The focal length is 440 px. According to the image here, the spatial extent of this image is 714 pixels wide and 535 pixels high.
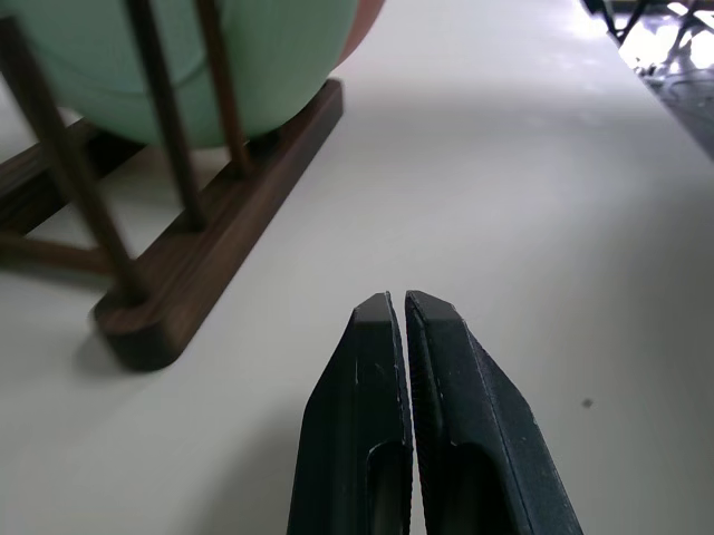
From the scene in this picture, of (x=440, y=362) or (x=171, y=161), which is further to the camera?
(x=171, y=161)

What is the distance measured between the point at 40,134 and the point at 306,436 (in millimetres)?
93

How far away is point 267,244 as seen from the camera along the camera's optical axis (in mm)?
193

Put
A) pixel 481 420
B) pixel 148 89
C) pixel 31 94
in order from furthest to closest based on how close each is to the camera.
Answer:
pixel 148 89 → pixel 31 94 → pixel 481 420

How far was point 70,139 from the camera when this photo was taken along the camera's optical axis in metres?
0.104

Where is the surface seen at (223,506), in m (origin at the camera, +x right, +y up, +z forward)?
(-0.034, -0.060, 0.110)

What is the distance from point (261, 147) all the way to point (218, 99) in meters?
0.044

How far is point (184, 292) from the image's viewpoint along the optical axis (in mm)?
140

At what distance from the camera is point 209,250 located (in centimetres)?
15.3

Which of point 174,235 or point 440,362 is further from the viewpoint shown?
point 174,235

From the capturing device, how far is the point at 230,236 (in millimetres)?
164

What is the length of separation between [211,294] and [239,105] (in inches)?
3.04

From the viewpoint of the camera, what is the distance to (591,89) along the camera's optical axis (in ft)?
1.024

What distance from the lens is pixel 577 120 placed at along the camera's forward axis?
27.7 centimetres

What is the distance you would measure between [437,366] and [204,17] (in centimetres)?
13.4

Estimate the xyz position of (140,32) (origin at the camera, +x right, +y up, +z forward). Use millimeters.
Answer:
(-61, 66, 120)

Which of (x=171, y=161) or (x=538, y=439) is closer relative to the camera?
(x=538, y=439)

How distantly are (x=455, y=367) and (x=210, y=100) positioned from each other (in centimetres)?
15.1

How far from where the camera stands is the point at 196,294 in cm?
14.7

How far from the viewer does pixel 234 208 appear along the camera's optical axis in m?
0.169

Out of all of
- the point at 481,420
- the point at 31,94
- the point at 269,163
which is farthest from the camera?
the point at 269,163

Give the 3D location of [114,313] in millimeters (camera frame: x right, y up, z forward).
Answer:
(-72, -13, 129)

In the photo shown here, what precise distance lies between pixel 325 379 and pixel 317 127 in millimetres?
186
